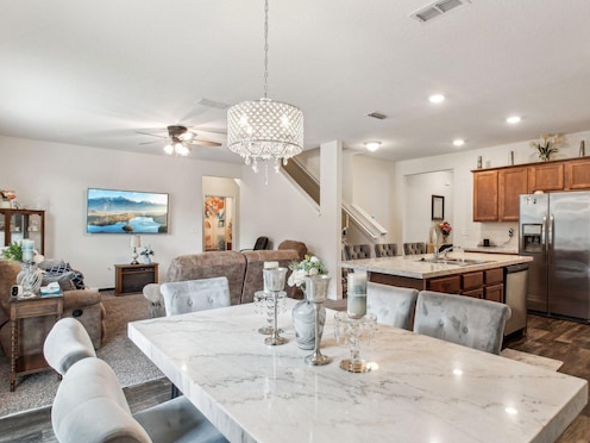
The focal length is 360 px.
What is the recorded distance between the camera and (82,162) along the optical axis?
275 inches

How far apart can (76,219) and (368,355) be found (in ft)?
23.0

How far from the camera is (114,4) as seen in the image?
2433mm

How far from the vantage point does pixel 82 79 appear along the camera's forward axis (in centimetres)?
372

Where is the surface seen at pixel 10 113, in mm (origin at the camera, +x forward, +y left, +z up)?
(4990, 3783, 1428)

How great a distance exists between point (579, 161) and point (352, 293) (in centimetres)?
557

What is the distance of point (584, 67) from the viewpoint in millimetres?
3186

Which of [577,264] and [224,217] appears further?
[224,217]

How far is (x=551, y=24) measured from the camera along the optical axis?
2507 mm

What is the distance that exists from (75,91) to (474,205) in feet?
20.7

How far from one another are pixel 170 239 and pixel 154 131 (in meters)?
2.80

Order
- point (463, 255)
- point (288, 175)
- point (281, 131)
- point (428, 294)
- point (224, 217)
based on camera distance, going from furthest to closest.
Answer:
point (224, 217) > point (288, 175) > point (463, 255) > point (281, 131) > point (428, 294)

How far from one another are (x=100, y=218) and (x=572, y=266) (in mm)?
7815

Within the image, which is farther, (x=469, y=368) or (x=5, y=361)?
(x=5, y=361)

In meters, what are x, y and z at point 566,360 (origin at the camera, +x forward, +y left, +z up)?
(3.34, -2.58, -1.32)

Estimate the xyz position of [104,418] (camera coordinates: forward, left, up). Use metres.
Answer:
(0.69, 0.36, -0.37)

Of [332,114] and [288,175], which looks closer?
[332,114]

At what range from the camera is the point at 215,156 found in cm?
784

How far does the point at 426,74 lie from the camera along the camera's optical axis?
3.43 metres

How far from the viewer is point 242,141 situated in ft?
8.40

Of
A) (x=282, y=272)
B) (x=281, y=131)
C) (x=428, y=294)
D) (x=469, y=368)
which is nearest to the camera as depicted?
(x=469, y=368)

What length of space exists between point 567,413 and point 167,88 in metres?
4.12

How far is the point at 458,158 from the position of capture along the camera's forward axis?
7.04 meters
